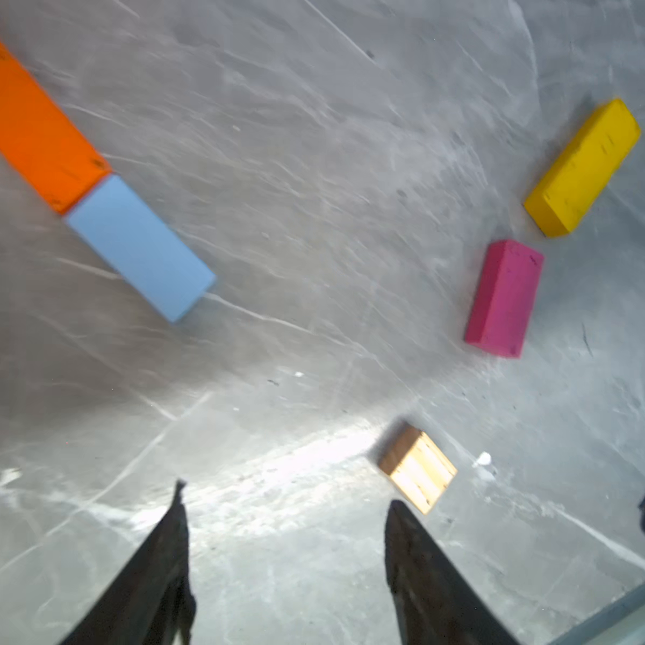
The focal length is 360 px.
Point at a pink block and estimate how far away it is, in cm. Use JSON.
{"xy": [504, 299], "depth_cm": 20.8}
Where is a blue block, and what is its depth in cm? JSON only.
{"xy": [141, 249], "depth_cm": 15.8}
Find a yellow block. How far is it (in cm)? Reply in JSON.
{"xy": [581, 167], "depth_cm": 22.4}
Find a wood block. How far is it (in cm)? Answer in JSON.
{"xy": [417, 468], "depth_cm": 19.2}
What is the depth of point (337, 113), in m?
0.20
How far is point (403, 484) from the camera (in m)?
0.19
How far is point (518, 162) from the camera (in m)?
0.23
